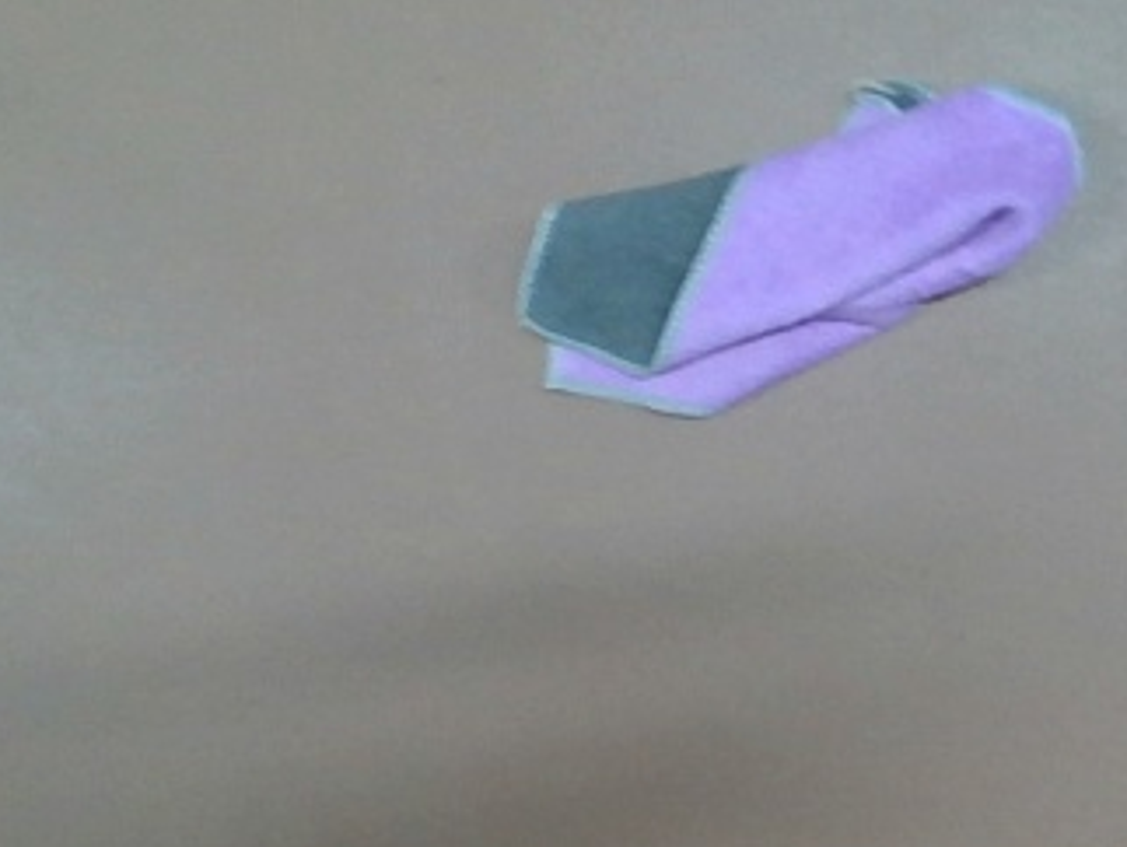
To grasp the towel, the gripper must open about 8.4 centimetres.
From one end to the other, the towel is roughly 23.7 centimetres.
